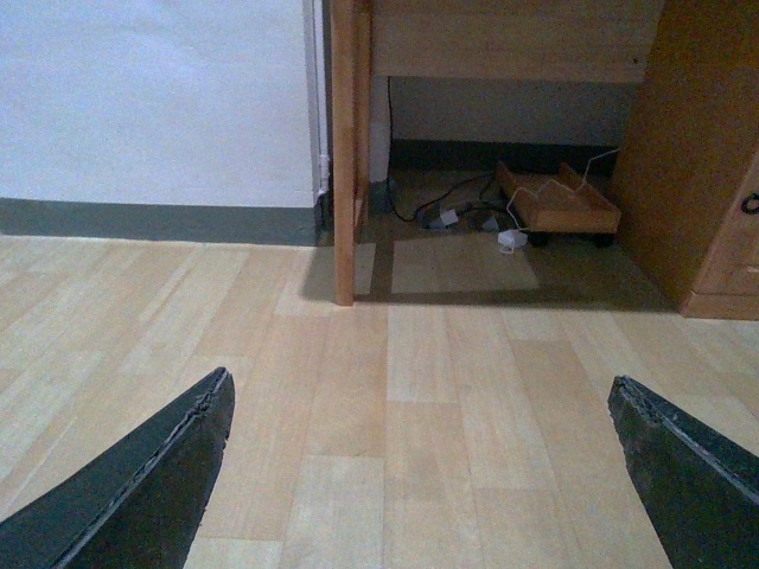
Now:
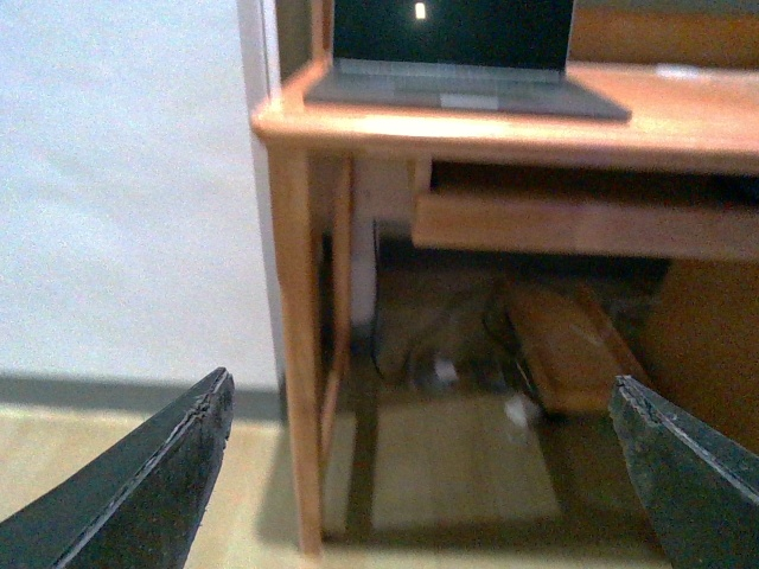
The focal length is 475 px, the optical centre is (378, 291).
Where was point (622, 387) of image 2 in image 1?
on the gripper
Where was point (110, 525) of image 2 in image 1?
on the gripper
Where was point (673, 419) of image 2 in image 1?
on the gripper
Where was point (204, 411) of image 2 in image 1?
on the gripper
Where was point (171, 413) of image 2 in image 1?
on the gripper
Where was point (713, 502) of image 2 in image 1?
on the gripper
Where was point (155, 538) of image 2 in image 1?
on the gripper
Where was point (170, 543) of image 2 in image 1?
on the gripper
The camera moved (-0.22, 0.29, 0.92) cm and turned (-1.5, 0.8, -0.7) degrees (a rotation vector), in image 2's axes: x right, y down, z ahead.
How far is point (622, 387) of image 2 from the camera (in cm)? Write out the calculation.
Same point in image 1: it moves with the camera, so can't triangulate
Depth by eye ≈ 9.8 cm
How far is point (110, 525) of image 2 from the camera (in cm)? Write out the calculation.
Same point in image 1: it moves with the camera, so can't triangulate
Depth by eye ≈ 6.2 cm
